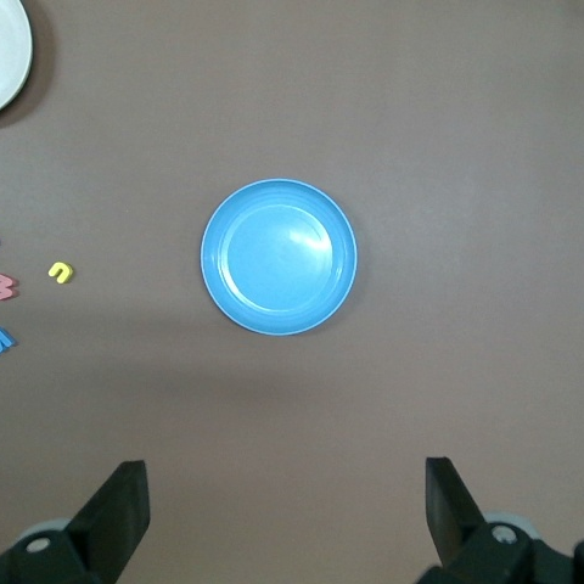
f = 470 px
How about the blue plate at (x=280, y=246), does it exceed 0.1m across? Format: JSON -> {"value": true}
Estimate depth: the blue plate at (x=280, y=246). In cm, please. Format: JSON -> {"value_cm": 61.2}
